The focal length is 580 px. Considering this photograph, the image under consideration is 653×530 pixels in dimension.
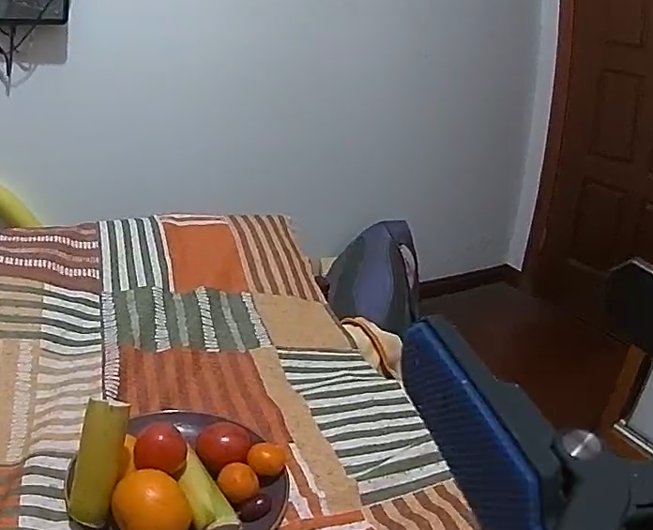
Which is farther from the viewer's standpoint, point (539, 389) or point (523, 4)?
point (523, 4)

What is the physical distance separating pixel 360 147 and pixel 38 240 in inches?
51.28

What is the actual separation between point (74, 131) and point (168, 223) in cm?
66.6

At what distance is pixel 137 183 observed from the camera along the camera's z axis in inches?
60.11

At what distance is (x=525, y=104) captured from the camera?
229.1 cm

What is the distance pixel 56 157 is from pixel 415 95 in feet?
3.973

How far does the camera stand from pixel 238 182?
1.698 metres

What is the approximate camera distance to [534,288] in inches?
96.37

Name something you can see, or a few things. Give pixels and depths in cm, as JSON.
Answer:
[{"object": "big orange", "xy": [151, 505], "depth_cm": 40.0}]

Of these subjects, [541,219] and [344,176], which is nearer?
[344,176]

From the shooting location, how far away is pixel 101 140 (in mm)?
1426

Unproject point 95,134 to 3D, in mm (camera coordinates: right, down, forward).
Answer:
(-608, -341, 1409)

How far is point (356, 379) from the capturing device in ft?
2.308

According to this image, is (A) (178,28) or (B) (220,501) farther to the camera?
(A) (178,28)

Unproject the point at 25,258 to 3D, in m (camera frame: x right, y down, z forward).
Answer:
(-0.402, 0.001, 0.705)

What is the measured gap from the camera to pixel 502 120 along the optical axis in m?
2.236

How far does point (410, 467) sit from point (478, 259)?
2.005m

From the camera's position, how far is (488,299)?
2420 millimetres
